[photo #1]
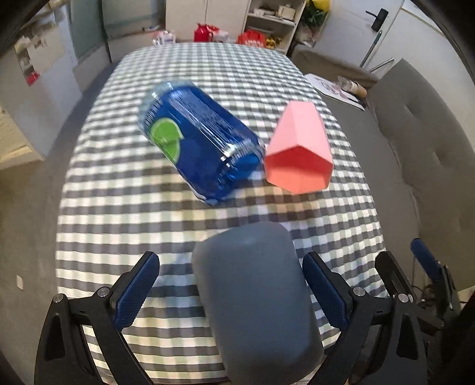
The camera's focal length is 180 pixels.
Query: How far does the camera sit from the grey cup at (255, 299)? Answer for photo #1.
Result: around 8.7 cm
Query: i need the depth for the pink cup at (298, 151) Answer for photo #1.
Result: around 13.6 cm
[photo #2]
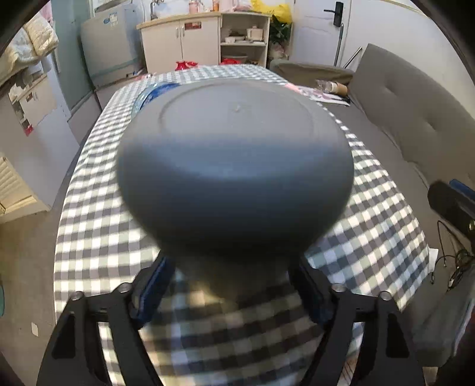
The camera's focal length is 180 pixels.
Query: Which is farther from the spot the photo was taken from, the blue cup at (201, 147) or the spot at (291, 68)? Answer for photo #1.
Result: the spot at (291, 68)
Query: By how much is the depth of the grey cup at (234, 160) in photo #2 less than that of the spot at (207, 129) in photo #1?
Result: 8.0 cm
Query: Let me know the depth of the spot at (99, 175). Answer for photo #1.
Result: around 15.8 cm
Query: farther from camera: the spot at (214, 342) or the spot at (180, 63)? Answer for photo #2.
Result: the spot at (180, 63)
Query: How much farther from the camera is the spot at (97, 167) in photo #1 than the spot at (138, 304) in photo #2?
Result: 9.8 cm
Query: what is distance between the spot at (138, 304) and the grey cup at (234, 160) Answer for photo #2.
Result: around 7.2 cm
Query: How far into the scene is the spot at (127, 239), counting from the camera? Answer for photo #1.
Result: around 14.1 cm
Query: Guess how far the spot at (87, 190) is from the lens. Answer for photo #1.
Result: around 15.0 cm
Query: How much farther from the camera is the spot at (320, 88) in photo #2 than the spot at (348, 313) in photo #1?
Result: 75.0 cm
